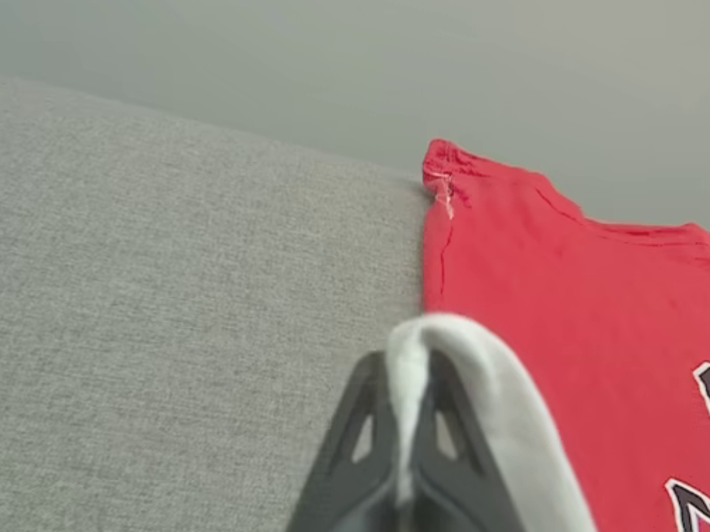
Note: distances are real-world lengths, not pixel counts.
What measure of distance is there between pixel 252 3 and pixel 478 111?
0.217 metres

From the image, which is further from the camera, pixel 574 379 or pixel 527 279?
pixel 527 279

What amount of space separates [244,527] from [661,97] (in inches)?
23.00

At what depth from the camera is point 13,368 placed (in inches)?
8.35

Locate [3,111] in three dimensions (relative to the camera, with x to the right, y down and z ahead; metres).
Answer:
(-0.174, -0.076, 0.352)

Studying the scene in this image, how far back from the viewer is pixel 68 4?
0.603m

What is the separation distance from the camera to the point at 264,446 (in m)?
0.210

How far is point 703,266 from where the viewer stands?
414mm

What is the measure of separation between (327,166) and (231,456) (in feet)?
0.749

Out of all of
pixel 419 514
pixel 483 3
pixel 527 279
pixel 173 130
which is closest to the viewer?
pixel 419 514

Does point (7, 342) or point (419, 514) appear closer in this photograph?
point (419, 514)

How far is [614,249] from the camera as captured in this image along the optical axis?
0.399 metres

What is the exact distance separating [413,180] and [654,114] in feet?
1.111

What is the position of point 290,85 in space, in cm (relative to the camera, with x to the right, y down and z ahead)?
(-5.7, -16.1, 63.4)

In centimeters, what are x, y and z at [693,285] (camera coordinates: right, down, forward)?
(19.3, 1.1, 38.6)

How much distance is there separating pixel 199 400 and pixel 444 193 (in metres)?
0.194

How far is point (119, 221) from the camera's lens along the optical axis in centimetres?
28.8

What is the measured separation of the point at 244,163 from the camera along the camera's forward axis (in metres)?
0.371

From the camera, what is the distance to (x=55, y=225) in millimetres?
276

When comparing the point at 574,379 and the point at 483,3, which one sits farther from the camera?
the point at 483,3

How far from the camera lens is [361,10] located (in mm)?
597

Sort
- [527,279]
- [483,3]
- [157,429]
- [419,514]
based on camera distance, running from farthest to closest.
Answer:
1. [483,3]
2. [527,279]
3. [157,429]
4. [419,514]
